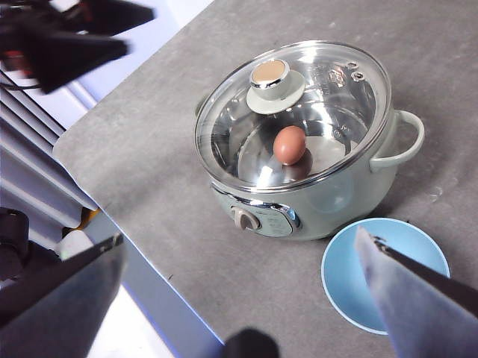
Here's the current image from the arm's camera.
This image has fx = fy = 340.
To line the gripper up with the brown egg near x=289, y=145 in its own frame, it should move 2.3 inches right and 1.7 inches down.
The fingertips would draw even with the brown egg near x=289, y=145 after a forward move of 11.8 inches.
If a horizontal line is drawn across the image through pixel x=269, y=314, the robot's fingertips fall above it.
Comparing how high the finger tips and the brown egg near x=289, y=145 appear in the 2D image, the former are lower.
